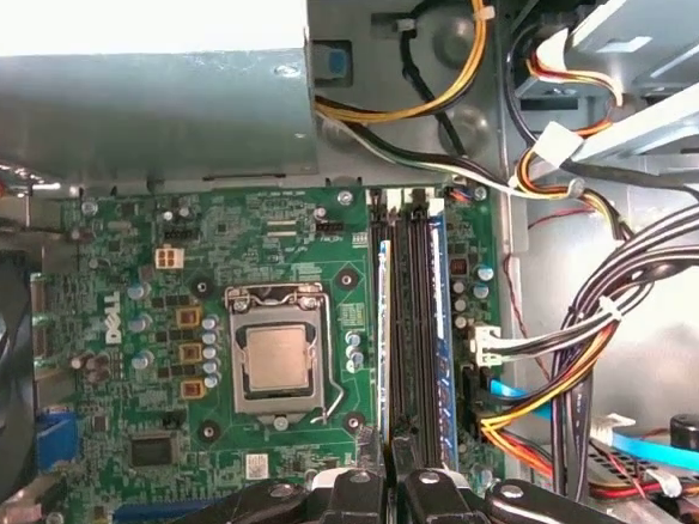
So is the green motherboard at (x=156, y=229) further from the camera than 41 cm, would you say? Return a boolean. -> False
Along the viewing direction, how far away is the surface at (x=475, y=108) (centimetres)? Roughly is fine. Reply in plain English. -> In this image, the depth of the surface at (x=475, y=108) is roughly 27 cm.
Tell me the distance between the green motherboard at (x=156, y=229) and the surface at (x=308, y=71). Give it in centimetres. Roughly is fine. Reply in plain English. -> The estimated distance from the surface at (x=308, y=71) to the green motherboard at (x=156, y=229) is 15 cm.
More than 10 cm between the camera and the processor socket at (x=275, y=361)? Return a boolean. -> True
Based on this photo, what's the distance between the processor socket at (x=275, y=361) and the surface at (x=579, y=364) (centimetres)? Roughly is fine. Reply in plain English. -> The 3D distance between the processor socket at (x=275, y=361) and the surface at (x=579, y=364) comes to 14 cm.
